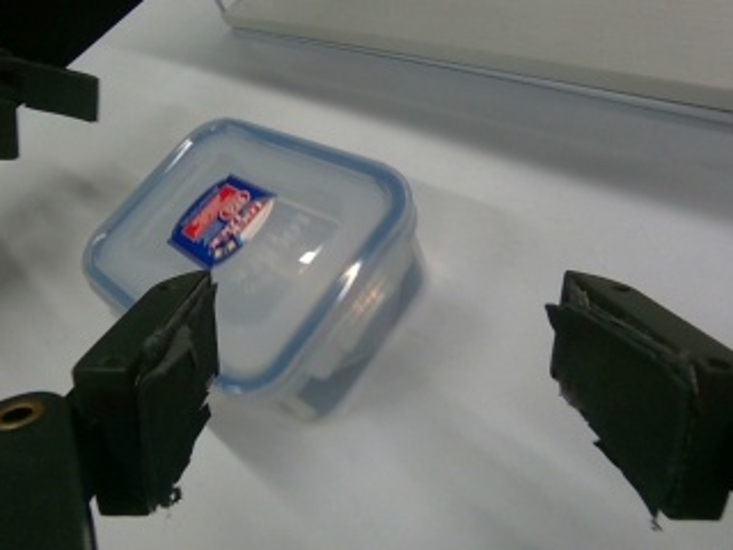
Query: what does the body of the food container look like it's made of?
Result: It looks like clear plastic.
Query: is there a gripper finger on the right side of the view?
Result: yes, a dark one
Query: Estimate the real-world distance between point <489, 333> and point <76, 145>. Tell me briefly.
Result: Approximately 33.4 cm.
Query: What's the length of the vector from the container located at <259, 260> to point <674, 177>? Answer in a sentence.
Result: It's about 15.3 cm.
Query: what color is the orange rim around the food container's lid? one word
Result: Blue
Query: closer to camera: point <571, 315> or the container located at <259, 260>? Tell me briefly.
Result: Should be point <571, 315>.
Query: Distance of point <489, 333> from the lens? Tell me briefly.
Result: About 18.0 cm.
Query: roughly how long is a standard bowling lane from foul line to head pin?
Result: about 18 m (60 ft)
